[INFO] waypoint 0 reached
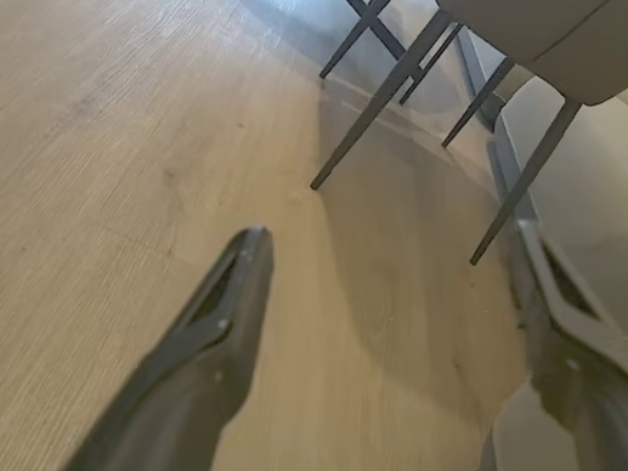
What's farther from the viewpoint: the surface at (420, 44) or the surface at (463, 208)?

the surface at (463, 208)

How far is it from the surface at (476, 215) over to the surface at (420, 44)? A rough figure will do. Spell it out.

fifty-two centimetres

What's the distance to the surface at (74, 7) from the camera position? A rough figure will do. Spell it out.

one hundred fifteen centimetres

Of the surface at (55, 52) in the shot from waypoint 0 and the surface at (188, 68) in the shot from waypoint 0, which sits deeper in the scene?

the surface at (188, 68) in the shot from waypoint 0

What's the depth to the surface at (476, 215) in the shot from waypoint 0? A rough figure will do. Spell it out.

one hundred thirty-nine centimetres

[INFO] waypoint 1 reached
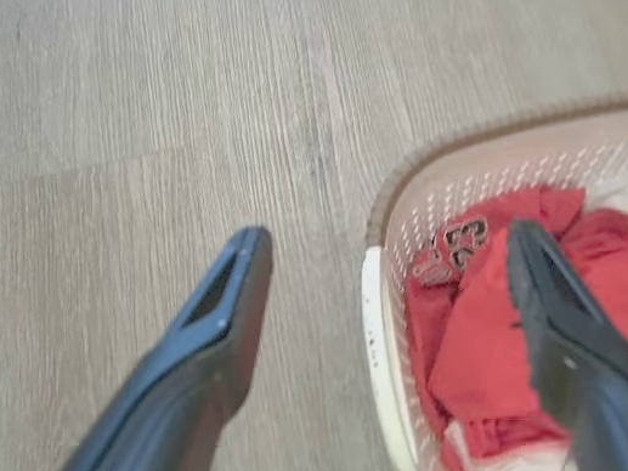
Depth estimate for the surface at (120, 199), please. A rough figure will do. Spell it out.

fifty-one centimetres

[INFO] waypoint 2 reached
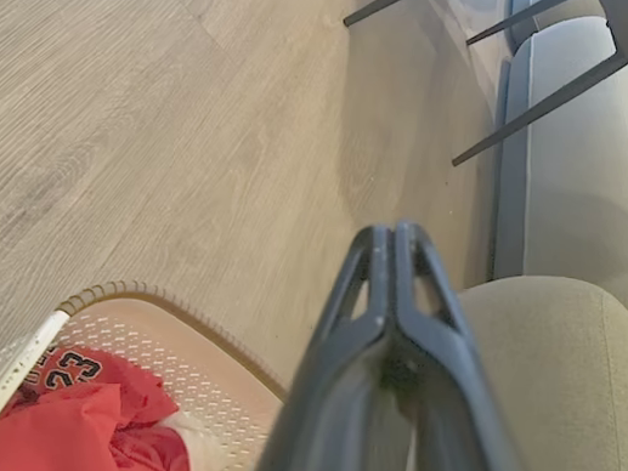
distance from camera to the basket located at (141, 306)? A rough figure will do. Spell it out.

forty-four centimetres

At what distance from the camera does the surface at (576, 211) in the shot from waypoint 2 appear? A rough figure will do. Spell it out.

one hundred ten centimetres

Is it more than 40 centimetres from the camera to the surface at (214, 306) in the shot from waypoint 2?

yep

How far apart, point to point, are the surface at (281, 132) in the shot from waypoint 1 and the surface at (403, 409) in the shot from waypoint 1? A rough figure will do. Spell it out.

twenty-eight centimetres

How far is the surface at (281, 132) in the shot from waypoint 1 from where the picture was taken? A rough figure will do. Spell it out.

fifty centimetres

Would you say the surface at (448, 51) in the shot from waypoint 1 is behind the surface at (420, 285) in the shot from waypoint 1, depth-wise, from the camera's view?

yep

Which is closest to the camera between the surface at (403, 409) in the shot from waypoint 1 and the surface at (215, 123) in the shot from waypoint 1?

the surface at (403, 409) in the shot from waypoint 1

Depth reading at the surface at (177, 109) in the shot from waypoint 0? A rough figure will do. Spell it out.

one hundred nine centimetres

